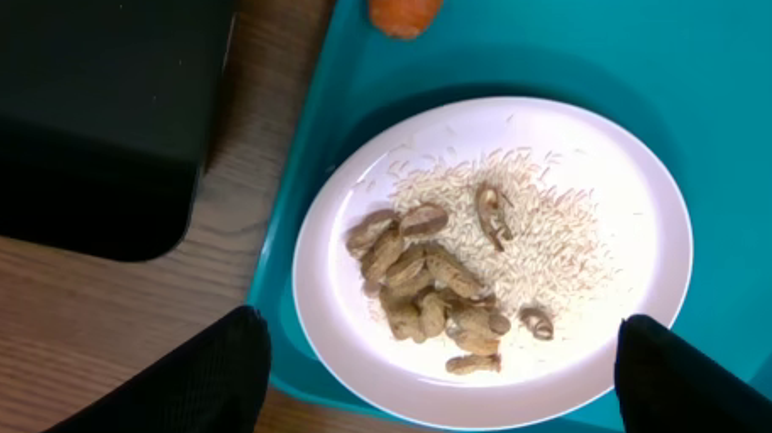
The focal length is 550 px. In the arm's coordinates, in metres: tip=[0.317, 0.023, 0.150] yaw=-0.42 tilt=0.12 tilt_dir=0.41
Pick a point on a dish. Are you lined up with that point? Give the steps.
Dish: at (471, 131)
Spot straight below the gripper: (416, 93)
Gap right in the image ≈ 0.023 m
Gap up in the image ≈ -0.015 m
Image right, in the arm's axes = (cos(yaw), sin(yaw)) = (cos(-0.42), sin(-0.42)) = (0.913, -0.408)
Image up, in the arm's axes = (-sin(yaw), cos(yaw)) = (0.408, 0.913)
Move = gap right * image right + gap up * image up = 0.023 * (0.913, -0.408) + (-0.015) * (0.408, 0.913) = (0.015, -0.023) m
Goal = tip + move = (0.317, 0.023) + (0.015, -0.023) = (0.332, 0.000) m
Length of the move = sqrt(0.015^2 + (-0.023)^2) = 0.027 m
Lined up (within 0.02 m)? 0.027 >= 0.02, so no
